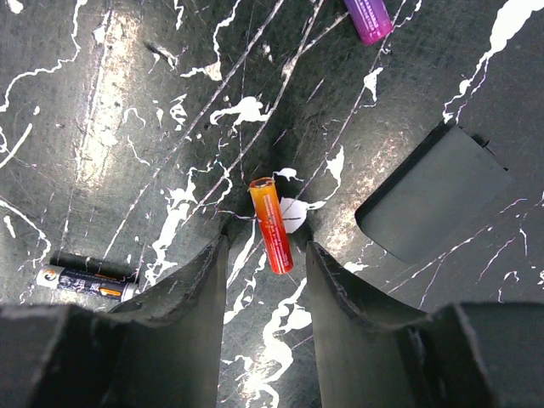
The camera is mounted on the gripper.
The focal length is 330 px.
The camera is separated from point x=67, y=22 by 11 cm.
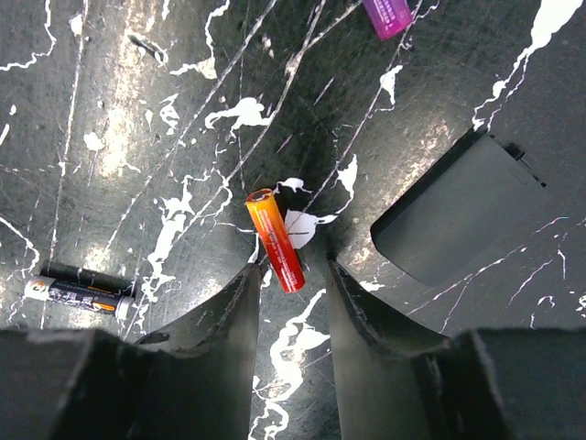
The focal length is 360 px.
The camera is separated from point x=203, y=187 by 13 cm.
